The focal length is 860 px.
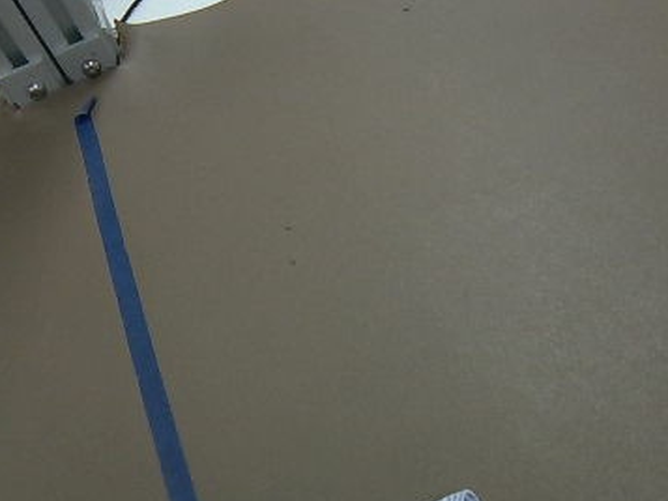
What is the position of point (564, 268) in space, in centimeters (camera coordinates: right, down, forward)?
(9.3, 0.7, 34.5)

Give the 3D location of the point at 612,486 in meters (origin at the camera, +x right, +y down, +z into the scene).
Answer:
(0.094, 0.080, 0.283)

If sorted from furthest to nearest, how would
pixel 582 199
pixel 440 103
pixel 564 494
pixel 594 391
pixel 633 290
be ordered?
pixel 440 103, pixel 582 199, pixel 633 290, pixel 594 391, pixel 564 494

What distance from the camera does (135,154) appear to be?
0.461 m

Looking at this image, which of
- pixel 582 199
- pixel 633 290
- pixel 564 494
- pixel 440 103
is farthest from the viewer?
pixel 440 103

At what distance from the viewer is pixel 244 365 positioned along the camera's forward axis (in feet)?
1.172

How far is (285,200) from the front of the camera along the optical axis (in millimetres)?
411

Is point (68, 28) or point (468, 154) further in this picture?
point (68, 28)

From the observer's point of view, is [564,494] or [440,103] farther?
[440,103]

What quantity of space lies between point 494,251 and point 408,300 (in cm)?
4.2

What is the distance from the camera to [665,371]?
304mm

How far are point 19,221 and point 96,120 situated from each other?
73mm

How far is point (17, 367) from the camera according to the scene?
0.390 meters

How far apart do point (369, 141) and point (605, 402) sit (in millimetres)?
179

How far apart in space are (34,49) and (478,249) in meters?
0.272

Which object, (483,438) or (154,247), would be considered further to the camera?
(154,247)

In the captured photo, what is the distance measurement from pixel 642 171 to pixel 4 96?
34.5cm

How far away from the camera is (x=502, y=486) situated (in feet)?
0.963

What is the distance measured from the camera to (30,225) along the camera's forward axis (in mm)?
447

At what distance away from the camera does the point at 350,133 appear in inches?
16.86

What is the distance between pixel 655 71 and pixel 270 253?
19.9 cm

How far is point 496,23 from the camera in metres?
0.453

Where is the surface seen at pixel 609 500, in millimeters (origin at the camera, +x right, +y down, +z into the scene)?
(92, 84, 280)
